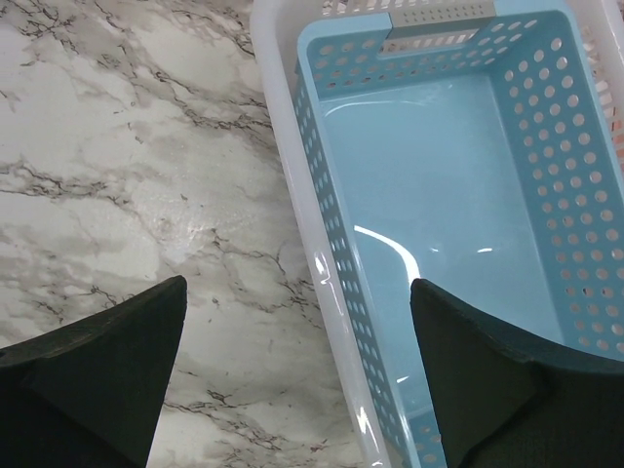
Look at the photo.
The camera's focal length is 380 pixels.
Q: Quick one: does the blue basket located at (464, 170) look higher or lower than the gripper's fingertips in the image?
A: higher
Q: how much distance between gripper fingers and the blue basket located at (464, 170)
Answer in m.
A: about 0.249 metres
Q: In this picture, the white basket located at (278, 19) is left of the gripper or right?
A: left
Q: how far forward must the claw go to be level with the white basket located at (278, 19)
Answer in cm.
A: about 15.3 centimetres
